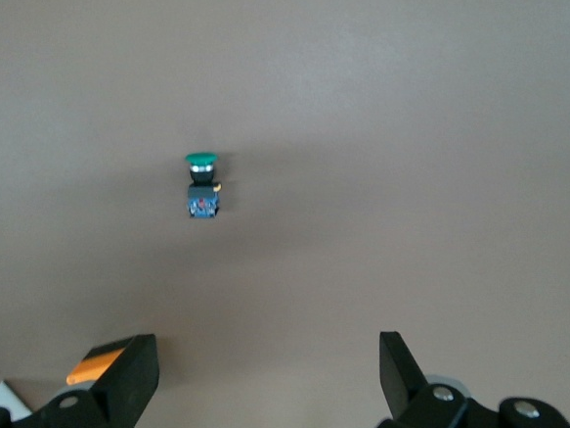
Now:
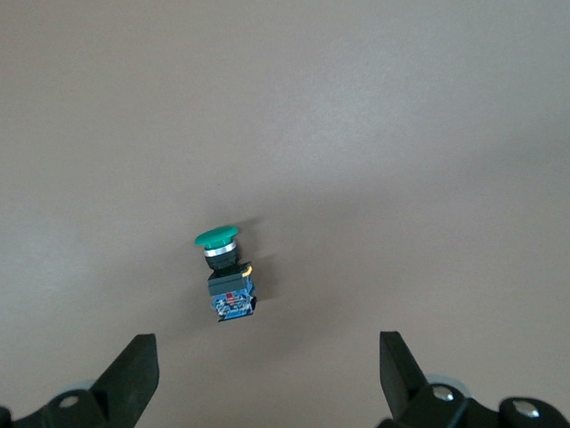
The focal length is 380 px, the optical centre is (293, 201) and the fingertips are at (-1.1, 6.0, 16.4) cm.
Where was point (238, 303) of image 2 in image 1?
[206, 208]
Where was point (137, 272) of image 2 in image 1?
[136, 169]
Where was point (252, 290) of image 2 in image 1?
[217, 202]
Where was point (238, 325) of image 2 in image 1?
[202, 224]
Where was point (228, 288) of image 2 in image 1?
[201, 196]
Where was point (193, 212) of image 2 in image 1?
[186, 135]
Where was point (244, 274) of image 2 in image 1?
[215, 189]
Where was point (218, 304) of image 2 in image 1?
[192, 205]
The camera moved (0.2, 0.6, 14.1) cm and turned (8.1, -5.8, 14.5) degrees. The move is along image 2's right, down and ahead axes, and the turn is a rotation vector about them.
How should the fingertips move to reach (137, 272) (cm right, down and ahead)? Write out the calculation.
In image 1: (136, 169)
Lens distortion: small
Corrected for the turn = (136, 169) rotated by (-8.1, 5.8, -14.5) degrees = (182, 257)
Disparity in x = 182 − 137 = 45 px
Pixels from centre = 182 − 293 = -111 px
Depth = (focal length × move right − pixels from centre × move ahead) / disparity = (380 × 0.2 − (-111) × 14.1) / 45 = (76 − (-1565.1)) / 45 = 1641.1 / 45 = 36.5 cm
Right of the camera = (x − centre x) × depth / focal length = (137 − 293) × 36.5 / 380 = -15.0 cm
Down from the camera = (y − centre y) × depth / focal length = (272 − 201) × 36.5 / 380 = 6.8 cm
Offset = (right, down, depth) − fingertips = (-15.0, 6.8, 36.5) − (-1.1, 6.0, 16.4) = (-13.9, 0.8, 20.1) cm
Would closing now pinch that exact spot? no
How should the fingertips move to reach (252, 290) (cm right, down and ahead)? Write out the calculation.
In image 1: (217, 202)
Lens distortion: small
Corrected for the turn = (217, 202) rotated by (-8.1, 5.8, -14.5) degrees = (265, 269)
Disparity in y = 269 − 290 = -21 px
Pixels from centre = 269 − 201 = 68 px
Depth = (focal length × move down − pixels from centre × move ahead) / disparity = (380 × 0.6 − 68 × 14.1) / (-21) = (228 − 958.8) / (-21) = -730.8 / (-21) = 34.8 cm
Right of the camera = (x − centre x) × depth / focal length = (252 − 293) × 34.8 / 380 = -3.8 cm
Down from the camera = (y − centre y) × depth / focal length = (290 − 201) × 34.8 / 380 = 8.2 cm
Offset = (right, down, depth) − fingertips = (-3.8, 8.2, 34.8) − (-1.1, 6.0, 16.4) = (-2.7, 2.2, 18.4) cm
Would closing now pinch that exact spot? no
